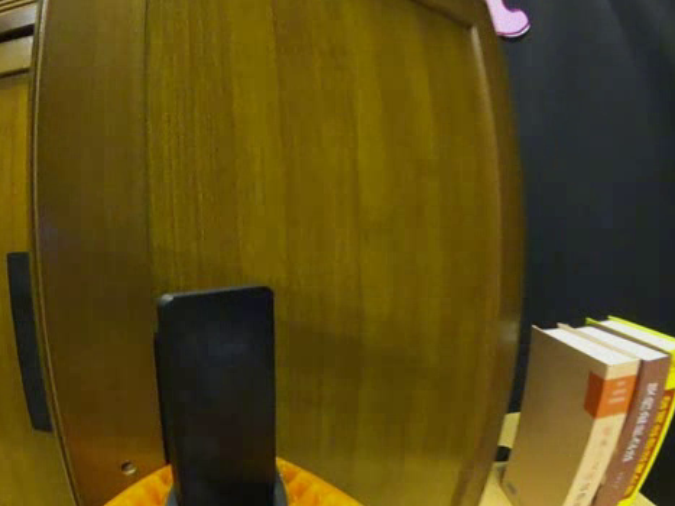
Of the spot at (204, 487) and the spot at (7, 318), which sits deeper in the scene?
The spot at (7, 318) is further away.
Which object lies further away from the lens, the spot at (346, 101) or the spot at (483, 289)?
The spot at (483, 289), it's more distant.
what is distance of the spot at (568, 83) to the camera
It's roughly 92.6 cm from the lens.
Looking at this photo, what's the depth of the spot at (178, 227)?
Close to 16.5 cm.
